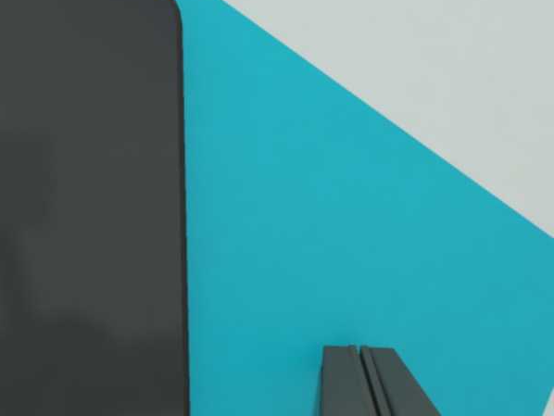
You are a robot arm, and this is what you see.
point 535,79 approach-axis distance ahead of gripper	0.05 m
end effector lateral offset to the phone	Left by 0.07 m
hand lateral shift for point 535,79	Right by 0.06 m
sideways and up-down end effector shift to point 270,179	Left by 0.02 m, then up by 0.05 m
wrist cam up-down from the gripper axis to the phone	Up by 0.05 m
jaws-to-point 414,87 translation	Right by 0.02 m, then up by 0.07 m, then forward by 0.03 m
